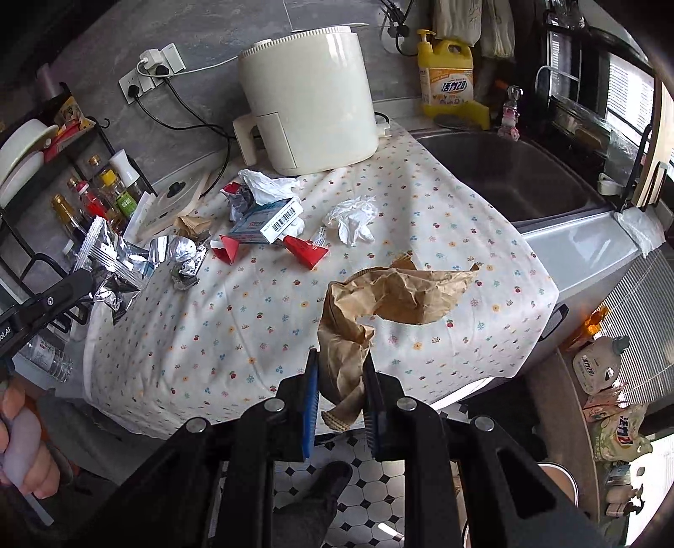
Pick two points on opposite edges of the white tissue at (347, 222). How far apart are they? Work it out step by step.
Real size: about 5.7 cm
Edge pixels: (329, 227), (374, 217)
Size in the image = sqrt((374 - 329)^2 + (227 - 217)^2) = 46 px
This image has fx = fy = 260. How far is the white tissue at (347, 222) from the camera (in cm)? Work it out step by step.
Depth = focal length * real size / size in the image = 260 * 5.7 / 46 = 32.2 cm
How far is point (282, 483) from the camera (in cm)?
88.1
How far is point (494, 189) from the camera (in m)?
0.522
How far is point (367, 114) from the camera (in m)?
0.352
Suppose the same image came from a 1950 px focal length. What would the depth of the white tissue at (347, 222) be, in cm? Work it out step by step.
Depth = focal length * real size / size in the image = 1950 * 5.7 / 46 = 241.6 cm
